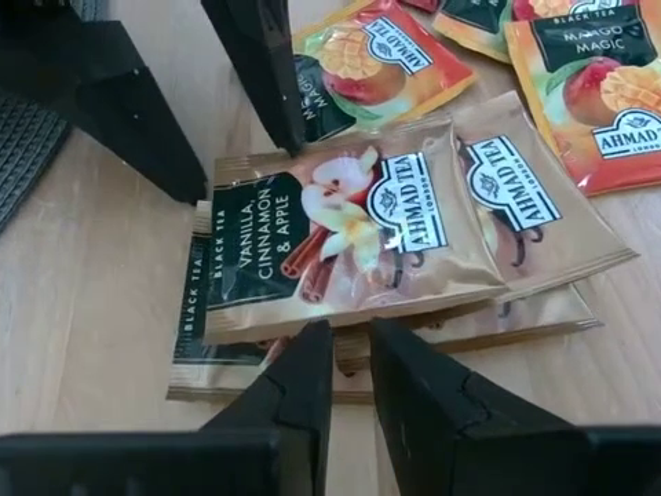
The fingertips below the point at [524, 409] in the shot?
no

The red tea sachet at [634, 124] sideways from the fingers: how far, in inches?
4.1 in to the right

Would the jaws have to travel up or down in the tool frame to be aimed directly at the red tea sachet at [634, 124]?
up

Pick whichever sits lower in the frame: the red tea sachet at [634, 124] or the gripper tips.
the gripper tips

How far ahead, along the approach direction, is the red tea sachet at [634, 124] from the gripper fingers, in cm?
6.5 cm

